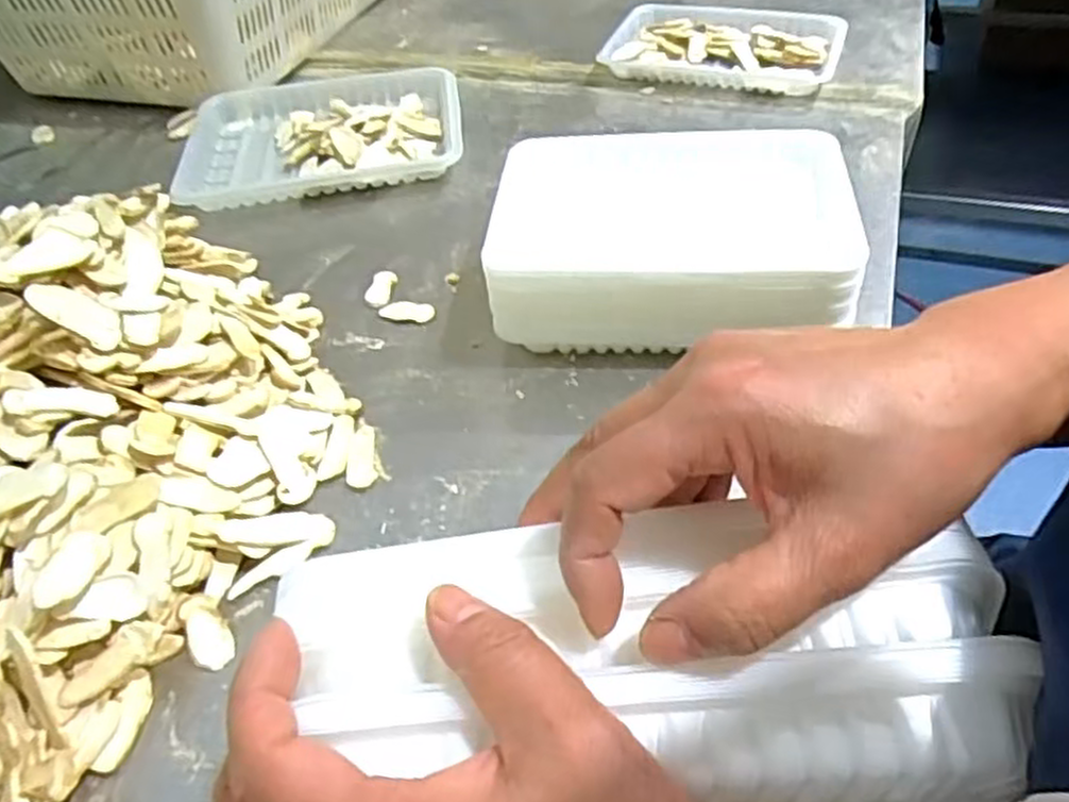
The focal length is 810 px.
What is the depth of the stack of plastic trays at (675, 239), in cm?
56.4
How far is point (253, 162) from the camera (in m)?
0.775
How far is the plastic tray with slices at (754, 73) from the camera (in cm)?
86.3
